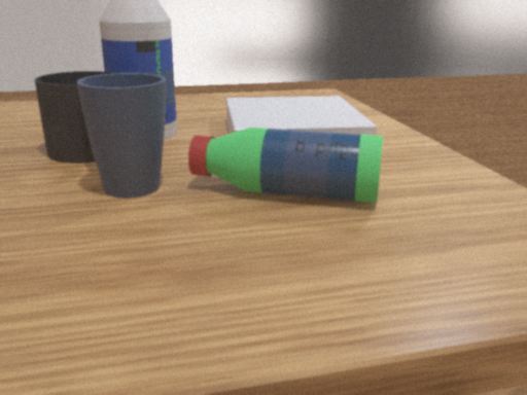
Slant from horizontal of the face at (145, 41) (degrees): 89
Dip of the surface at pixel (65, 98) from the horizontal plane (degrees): 89
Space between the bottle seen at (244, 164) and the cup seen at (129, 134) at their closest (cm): 1.9
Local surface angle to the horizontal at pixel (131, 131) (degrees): 84
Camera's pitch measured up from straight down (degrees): 68
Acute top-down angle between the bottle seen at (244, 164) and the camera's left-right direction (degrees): 12
